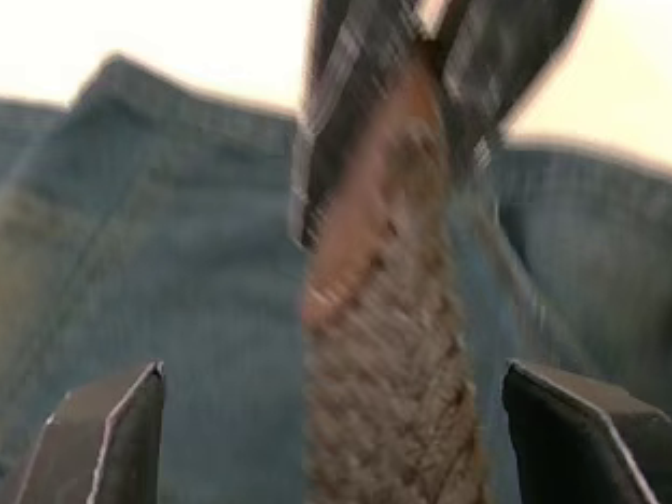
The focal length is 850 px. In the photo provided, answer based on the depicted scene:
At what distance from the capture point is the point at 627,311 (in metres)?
0.236

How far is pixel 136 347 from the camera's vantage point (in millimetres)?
271

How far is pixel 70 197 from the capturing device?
1.041ft

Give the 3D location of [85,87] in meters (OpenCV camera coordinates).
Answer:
(-0.104, -0.067, 0.353)

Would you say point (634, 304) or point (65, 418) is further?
point (634, 304)

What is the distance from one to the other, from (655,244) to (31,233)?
0.689ft

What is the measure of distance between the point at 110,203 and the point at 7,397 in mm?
88

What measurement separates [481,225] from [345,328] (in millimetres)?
191

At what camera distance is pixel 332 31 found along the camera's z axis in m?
0.122

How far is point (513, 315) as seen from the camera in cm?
24.6

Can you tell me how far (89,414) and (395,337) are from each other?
0.104 feet

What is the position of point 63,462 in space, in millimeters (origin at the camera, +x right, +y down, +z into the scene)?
(-23, 18, 70)

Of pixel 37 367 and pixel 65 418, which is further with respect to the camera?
pixel 37 367

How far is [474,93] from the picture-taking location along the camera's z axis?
0.122m

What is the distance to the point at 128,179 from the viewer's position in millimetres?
324

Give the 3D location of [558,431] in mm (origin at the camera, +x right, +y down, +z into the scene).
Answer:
(22, 18, 85)

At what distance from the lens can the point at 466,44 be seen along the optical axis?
0.399 ft

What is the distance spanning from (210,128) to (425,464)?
0.283m

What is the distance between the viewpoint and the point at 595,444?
0.077 m

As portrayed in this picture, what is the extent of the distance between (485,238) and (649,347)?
69mm
